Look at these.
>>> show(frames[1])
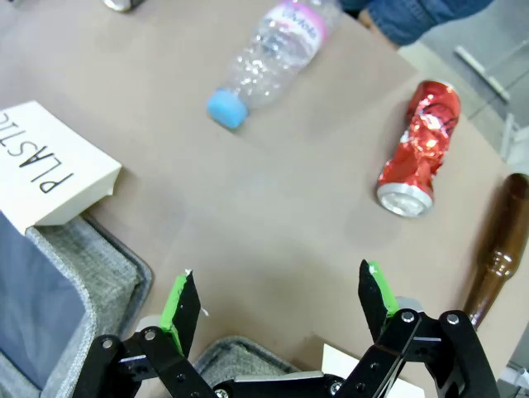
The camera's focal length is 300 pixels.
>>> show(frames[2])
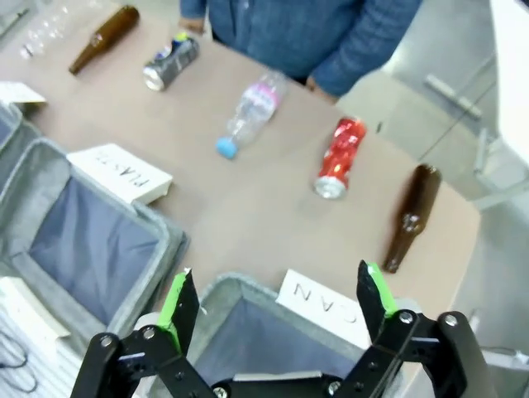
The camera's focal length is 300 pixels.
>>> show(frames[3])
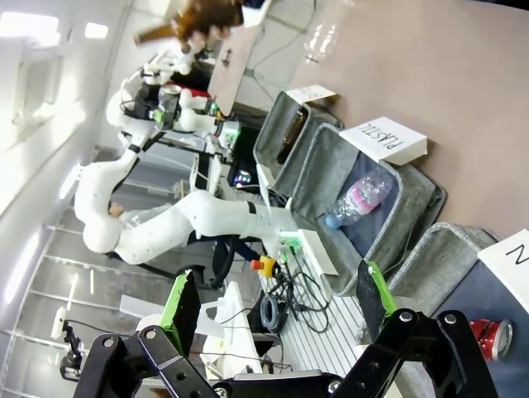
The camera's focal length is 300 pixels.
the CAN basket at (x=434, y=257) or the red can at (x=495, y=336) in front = The red can.
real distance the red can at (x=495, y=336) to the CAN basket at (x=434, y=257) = 13.6 centimetres.
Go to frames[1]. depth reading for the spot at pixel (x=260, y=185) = 25.7 centimetres.
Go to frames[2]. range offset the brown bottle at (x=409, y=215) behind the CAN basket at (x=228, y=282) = 7.9 centimetres.
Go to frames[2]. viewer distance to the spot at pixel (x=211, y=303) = 39.1 centimetres.
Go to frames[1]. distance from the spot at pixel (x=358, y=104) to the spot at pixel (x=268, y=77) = 10.1 centimetres.
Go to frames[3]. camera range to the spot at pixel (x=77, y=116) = 348.9 centimetres.
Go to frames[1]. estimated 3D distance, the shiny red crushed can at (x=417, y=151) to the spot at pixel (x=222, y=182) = 17.1 centimetres.
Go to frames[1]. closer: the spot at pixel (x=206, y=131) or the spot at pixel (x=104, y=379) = The spot at pixel (x=104, y=379).
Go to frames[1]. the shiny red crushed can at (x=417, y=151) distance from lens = 23.5 centimetres.
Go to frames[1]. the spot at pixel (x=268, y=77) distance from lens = 22.9 centimetres.
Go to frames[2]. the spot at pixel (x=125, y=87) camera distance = 49.8 centimetres.
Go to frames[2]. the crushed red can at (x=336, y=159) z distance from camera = 44.7 centimetres.
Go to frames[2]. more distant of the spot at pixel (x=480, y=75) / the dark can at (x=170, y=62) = The spot at pixel (x=480, y=75).
